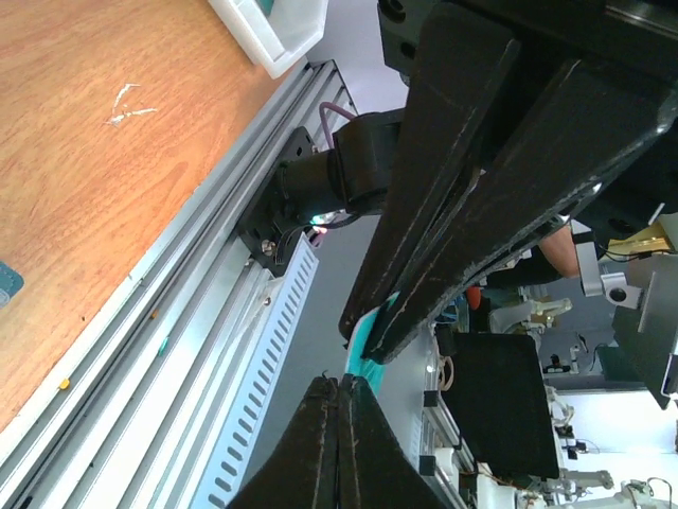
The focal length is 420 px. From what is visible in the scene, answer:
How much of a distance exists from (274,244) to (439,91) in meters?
0.317

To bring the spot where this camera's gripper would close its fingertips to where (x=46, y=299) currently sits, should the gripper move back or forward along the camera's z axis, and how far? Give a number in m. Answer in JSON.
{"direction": "forward", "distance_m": 0.122}

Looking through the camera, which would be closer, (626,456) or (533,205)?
(533,205)

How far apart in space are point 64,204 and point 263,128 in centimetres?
24.4

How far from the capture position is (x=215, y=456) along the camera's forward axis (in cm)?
29.4

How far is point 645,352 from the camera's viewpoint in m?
0.584

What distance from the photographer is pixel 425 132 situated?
90mm

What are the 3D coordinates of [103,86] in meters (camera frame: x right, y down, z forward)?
(-0.154, -0.109, 0.273)

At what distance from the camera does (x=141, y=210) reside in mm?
282

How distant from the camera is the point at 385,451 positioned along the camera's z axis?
0.201ft

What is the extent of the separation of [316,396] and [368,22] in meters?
0.643

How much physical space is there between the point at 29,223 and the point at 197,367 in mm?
142

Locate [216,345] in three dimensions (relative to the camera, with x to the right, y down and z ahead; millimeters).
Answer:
(-91, 72, 317)

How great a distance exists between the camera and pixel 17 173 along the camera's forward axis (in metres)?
0.217

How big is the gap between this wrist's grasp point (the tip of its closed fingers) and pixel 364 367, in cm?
1.0

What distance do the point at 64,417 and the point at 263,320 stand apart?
0.171m

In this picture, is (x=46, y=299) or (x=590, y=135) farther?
(x=46, y=299)

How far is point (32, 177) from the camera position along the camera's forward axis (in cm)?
22.3

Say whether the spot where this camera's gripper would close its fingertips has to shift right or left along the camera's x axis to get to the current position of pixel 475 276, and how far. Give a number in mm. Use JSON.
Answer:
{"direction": "right", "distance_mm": 30}

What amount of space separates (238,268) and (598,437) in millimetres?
3752

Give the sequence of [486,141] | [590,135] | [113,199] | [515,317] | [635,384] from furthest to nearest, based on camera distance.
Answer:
[635,384] > [515,317] > [113,199] > [486,141] > [590,135]

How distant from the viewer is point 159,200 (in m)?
0.298

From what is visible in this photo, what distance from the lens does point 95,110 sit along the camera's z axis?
0.264m

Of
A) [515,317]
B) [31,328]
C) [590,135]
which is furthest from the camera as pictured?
[515,317]

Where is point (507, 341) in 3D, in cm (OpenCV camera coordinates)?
(60.4, 31.7, 144.7)

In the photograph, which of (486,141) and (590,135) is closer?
(590,135)

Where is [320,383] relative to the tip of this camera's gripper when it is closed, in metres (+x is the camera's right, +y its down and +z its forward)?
(-0.004, -0.006, -0.007)
